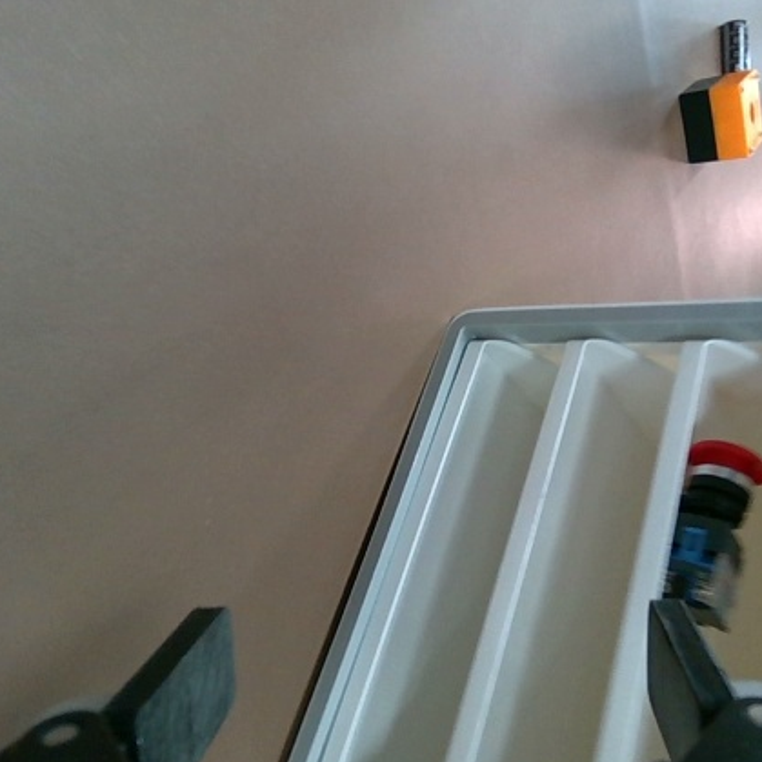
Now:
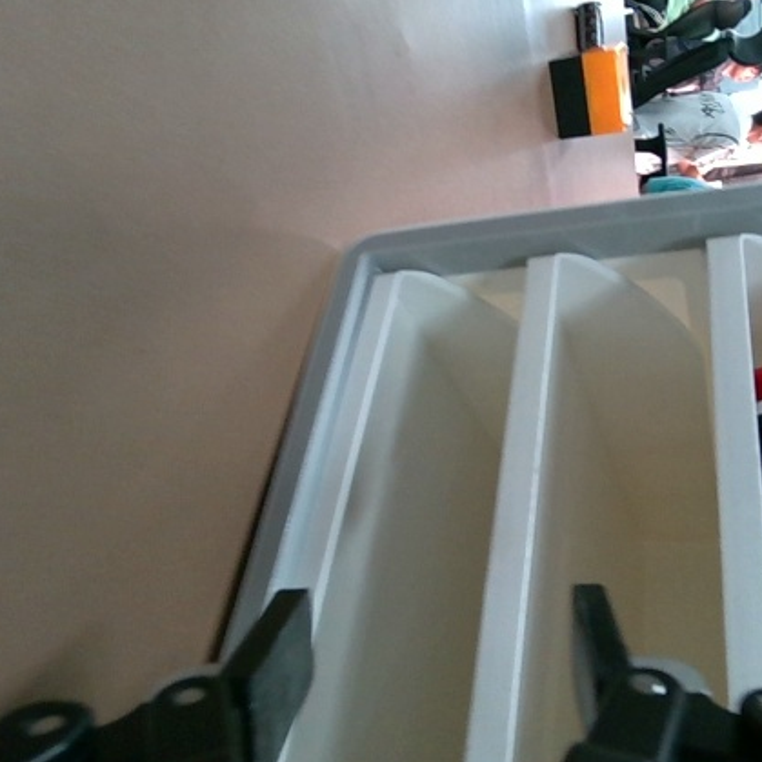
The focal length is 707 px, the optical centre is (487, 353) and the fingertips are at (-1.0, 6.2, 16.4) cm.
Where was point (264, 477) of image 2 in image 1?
[376, 508]
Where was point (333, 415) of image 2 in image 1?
[427, 452]
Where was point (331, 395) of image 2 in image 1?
[432, 430]
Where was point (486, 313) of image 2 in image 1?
[548, 367]
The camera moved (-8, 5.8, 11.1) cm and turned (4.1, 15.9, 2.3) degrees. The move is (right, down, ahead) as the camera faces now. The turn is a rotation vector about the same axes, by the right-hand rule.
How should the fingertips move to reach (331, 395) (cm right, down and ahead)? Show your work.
Same point in image 1: (432, 430)
Lens distortion: small
Without the rotation = (432, 430) rotated by (-4.1, -15.9, -2.3) degrees = (228, 495)
Parallax in x = 228 - 331 = -103 px
Pixels from centre = 228 - 487 = -259 px
Depth = (focal length * move right - pixels from centre * move ahead) / parallax = (707 * (-8) - (-259) * 11.1) / (-103) = (-5656 - (-2874.9)) / (-103) = -2781.1 / (-103) = 27.0 cm
Right of the camera = (x - centre x) * depth / focal length = (331 - 487) * 27.0 / 707 = -6.0 cm
Down from the camera = (y - centre y) * depth / focal length = (395 - 353) * 27.0 / 707 = 1.6 cm
Offset = (right, down, depth) - fingertips = (-6.0, 1.6, 27.0) - (-1.0, 6.2, 16.4) = (-5.0, -4.6, 10.6) cm
If I closed now, would that point be between the fingertips? no
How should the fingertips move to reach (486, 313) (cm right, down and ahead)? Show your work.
Same point in image 1: (548, 367)
Lens distortion: small
Without the rotation = (548, 367) rotated by (-4.1, -15.9, -2.3) degrees = (351, 420)
Parallax in x = 351 - 486 = -135 px
Pixels from centre = 351 - 487 = -136 px
Depth = (focal length * move right - pixels from centre * move ahead) / parallax = (707 * (-8) - (-136) * 11.1) / (-135) = (-5656 - (-1509.6)) / (-135) = -4146.4 / (-135) = 30.7 cm
Right of the camera = (x - centre x) * depth / focal length = (486 - 487) * 30.7 / 707 = 0.0 cm
Down from the camera = (y - centre y) * depth / focal length = (313 - 353) * 30.7 / 707 = -1.7 cm
Offset = (right, down, depth) - fingertips = (0.0, -1.7, 30.7) - (-1.0, 6.2, 16.4) = (1.0, -7.9, 14.3) cm
If I closed now, would that point be between the fingertips? no
